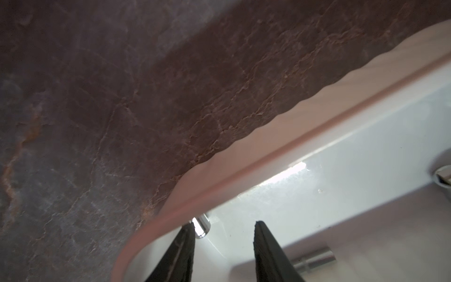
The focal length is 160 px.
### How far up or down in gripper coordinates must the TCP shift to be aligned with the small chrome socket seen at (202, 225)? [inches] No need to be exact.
down by 1 in

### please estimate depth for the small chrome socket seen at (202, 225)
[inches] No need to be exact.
around 5 in

